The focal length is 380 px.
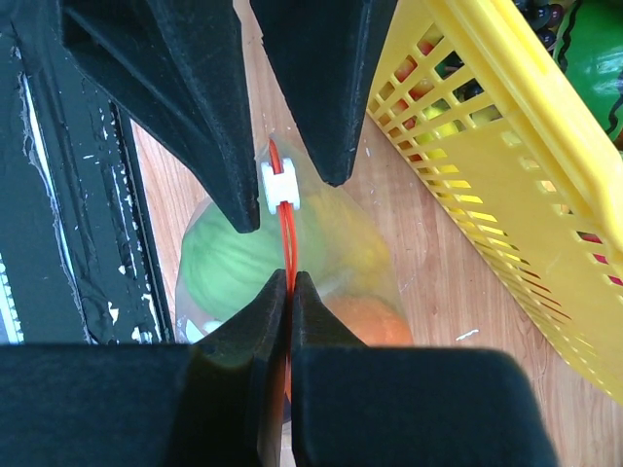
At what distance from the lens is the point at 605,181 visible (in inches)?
5.21

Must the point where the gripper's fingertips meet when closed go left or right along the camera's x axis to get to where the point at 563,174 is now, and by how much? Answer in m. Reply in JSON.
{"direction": "right", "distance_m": 0.107}

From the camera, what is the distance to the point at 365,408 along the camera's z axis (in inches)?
1.18

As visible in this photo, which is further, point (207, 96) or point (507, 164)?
point (507, 164)

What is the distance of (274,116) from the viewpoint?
1.150 feet

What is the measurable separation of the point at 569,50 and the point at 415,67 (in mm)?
209

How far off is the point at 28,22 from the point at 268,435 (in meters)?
0.394

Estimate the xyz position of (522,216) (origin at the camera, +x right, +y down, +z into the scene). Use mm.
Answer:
(130, -9, 229)

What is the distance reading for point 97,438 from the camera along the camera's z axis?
0.094ft

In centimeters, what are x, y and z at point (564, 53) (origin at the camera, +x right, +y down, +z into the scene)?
(22.3, -15.5, 32.7)

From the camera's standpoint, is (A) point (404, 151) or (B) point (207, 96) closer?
(B) point (207, 96)

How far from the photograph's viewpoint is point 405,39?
19.7cm

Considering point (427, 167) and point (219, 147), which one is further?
point (427, 167)

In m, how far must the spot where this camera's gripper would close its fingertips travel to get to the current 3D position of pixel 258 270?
0.057

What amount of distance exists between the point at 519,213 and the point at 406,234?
155 millimetres

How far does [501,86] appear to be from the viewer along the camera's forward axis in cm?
13.9

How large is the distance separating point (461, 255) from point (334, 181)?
287 mm

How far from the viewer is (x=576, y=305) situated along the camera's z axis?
0.257m

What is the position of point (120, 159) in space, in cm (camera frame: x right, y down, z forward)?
(-16.9, -6.5, 33.7)

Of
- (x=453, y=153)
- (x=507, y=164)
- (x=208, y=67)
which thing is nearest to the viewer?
(x=208, y=67)

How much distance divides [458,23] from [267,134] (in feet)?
0.780

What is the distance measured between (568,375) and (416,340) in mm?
192

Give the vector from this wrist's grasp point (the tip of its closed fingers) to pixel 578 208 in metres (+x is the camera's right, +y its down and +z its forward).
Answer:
(0.116, -0.029, 0.004)

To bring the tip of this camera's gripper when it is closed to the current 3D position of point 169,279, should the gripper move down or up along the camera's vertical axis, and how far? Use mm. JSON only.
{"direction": "down", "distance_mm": 26}

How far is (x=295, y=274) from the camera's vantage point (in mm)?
136

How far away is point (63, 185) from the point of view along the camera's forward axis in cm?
33.2

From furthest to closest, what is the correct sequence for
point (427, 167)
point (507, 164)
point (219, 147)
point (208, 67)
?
point (427, 167) > point (507, 164) > point (219, 147) > point (208, 67)
